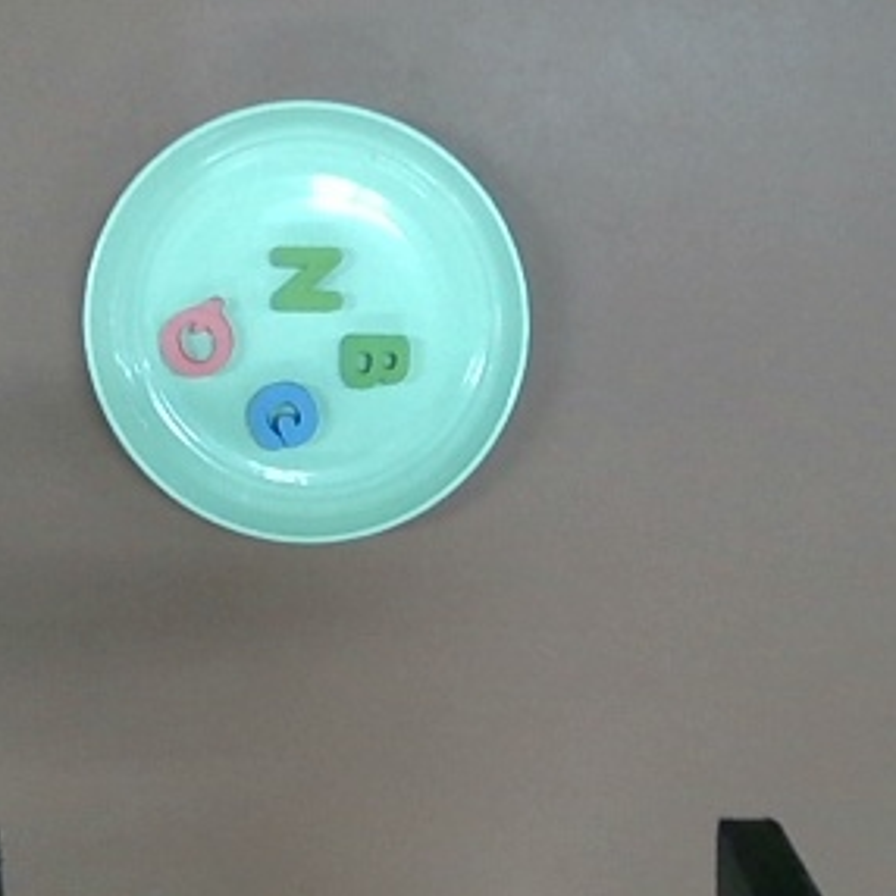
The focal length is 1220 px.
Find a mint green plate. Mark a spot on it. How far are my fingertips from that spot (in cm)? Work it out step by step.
Where the fingertips would meet: at (359, 844), depth ≈ 16.4 cm
Mint green plate: at (302, 296), depth ≈ 56.0 cm
Ahead = object depth - fingertip depth = 56.0 - 16.4 = 39.6 cm
Right of the fingertips ≈ -5.2 cm
Down from the fingertips ≈ -10.9 cm
Straight-line distance = sqrt(ahead^2 + right^2 + down^2) = sqrt(39.6^2 + (-5.2)^2 + (-10.9)^2) = 41.4 cm
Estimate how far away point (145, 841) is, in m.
0.603
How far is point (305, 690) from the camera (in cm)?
59.5
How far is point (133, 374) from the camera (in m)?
0.551
